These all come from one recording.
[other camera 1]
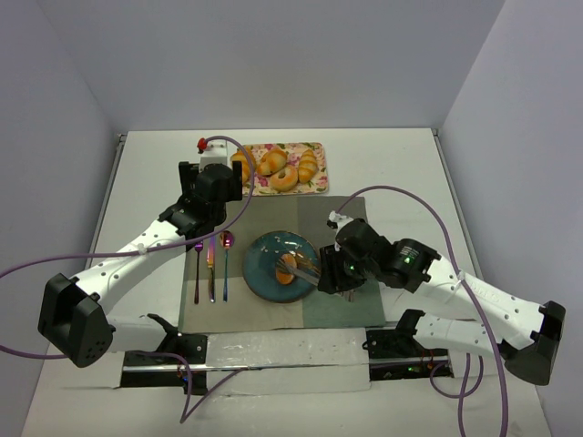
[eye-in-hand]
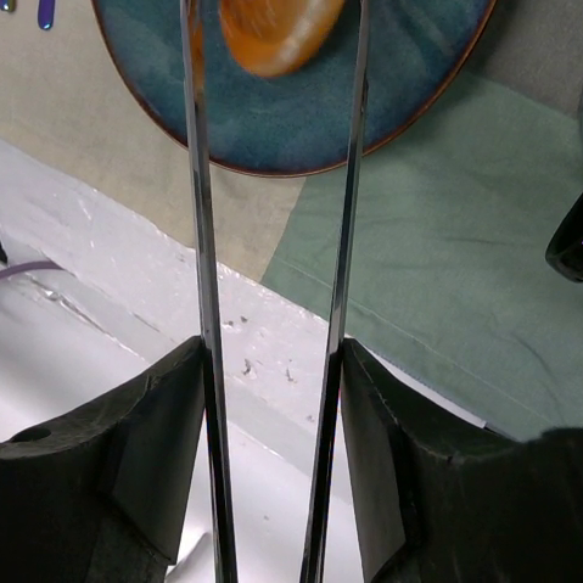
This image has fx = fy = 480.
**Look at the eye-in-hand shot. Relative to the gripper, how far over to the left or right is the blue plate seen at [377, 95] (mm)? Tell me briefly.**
Just about 47 mm to the right.

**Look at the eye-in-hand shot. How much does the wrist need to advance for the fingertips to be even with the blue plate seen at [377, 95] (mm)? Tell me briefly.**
Something like 137 mm.

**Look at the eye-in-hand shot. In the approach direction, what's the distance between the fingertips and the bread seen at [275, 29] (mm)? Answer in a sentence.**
The bread seen at [275, 29] is 150 mm ahead.

